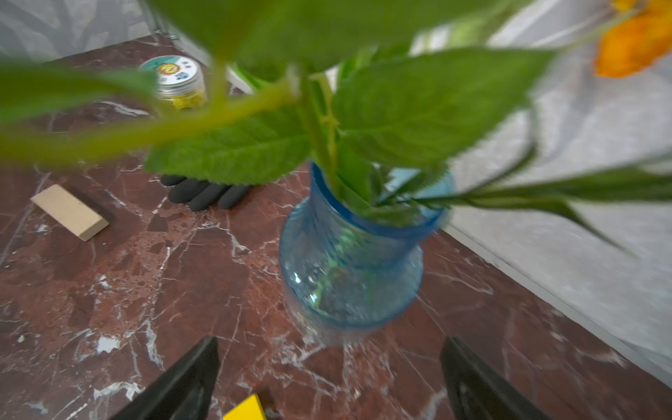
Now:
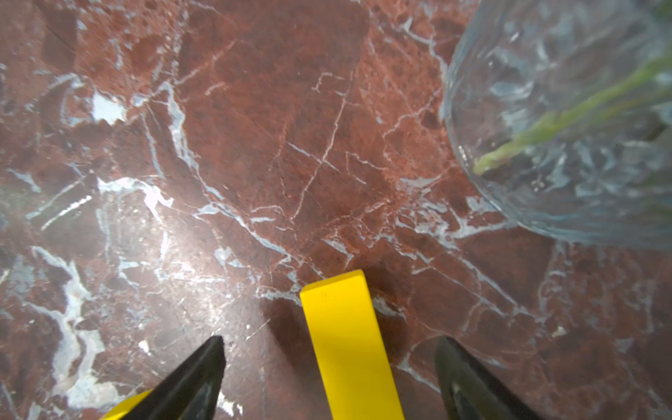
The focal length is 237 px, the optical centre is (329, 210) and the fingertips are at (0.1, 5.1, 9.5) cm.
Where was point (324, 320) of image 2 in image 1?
out of view
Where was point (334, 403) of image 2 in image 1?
out of view
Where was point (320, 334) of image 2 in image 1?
out of view
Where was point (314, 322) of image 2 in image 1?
out of view
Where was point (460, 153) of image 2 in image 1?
[295, 317]
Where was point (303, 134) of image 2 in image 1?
[221, 328]
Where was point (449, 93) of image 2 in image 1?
[286, 293]
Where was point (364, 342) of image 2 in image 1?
out of view
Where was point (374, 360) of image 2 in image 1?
out of view
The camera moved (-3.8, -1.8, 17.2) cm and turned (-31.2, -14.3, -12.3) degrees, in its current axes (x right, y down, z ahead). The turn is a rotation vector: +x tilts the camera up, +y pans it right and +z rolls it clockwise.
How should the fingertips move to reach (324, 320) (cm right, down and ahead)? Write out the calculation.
Match in image 1: out of view, so can't triangulate
Estimated depth ≈ 10.5 cm
Right of the camera ≈ -0.2 cm
Down from the camera ≈ 4.6 cm
From the fingertips = (right, down, depth) − fingertips = (-0.2, 4.6, 10.5) − (0.1, 5.1, 9.5) = (-0.3, -0.5, 1.0) cm
Between the fingers? maybe
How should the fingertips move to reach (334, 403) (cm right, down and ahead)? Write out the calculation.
Match in image 1: out of view, so can't triangulate
Estimated depth ≈ 10.5 cm
Right of the camera ≈ 0.2 cm
Down from the camera ≈ 8.0 cm
From the fingertips = (right, down, depth) − fingertips = (0.2, 8.0, 10.5) − (0.1, 5.1, 9.5) = (0.1, 2.9, 1.0) cm
Between the fingers? no
